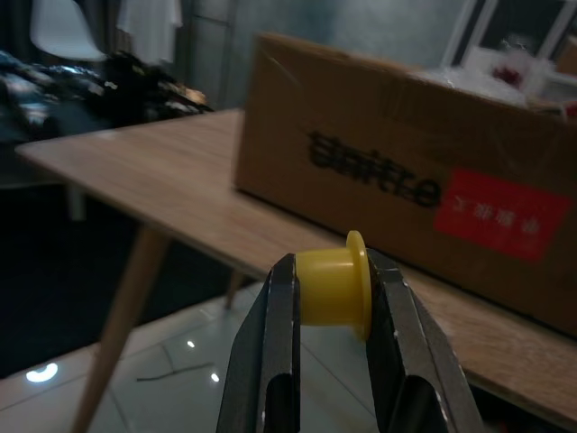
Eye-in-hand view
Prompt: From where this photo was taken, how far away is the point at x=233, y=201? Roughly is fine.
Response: about 526 mm

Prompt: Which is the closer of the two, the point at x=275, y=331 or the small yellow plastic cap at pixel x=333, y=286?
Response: the point at x=275, y=331

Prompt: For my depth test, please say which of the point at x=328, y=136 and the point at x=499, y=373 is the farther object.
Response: the point at x=328, y=136

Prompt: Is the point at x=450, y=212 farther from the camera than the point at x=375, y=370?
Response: yes

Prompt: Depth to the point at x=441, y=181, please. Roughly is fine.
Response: about 423 mm

